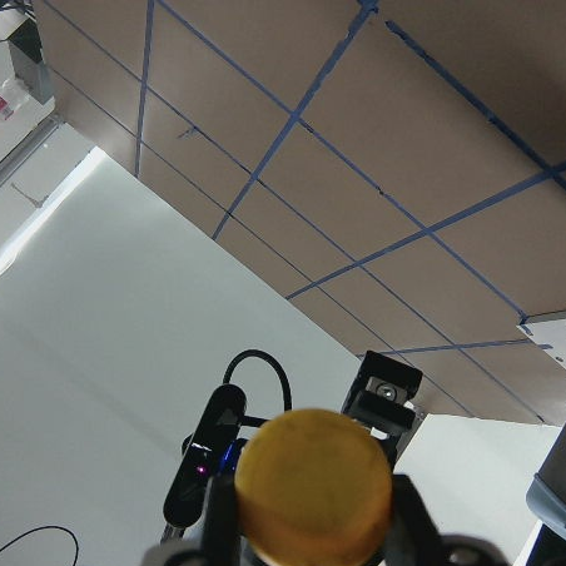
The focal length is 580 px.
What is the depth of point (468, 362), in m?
1.085
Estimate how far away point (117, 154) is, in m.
1.366
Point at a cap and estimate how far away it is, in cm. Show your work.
Location: (314, 495)
Endpoints: (238, 500), (393, 490)
Span in the image = √((393 - 238)² + (500 - 490)²) = 155 px
Real span ≈ 3.7 cm
Distance from the camera = focal length × real span / span in the image = 580 × 3.7 / 155 = 13.8 cm
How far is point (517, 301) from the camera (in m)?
0.807
